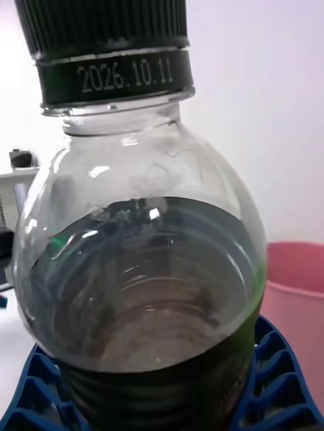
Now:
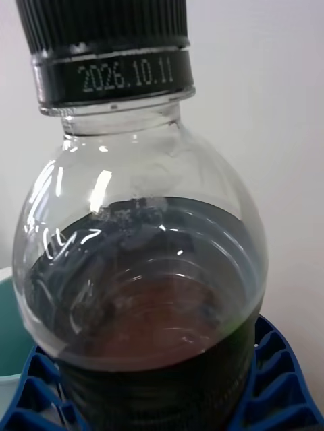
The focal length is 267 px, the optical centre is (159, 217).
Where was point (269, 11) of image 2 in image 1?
out of view
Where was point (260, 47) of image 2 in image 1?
out of view
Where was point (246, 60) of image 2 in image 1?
out of view
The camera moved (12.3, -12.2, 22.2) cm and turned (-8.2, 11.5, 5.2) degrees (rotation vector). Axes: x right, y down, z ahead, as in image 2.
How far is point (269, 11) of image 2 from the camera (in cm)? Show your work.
In image 1: out of view, so can't triangulate
Estimated depth ≈ 25.5 cm
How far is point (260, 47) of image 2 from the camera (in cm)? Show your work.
In image 1: out of view, so can't triangulate
Estimated depth ≈ 27.0 cm
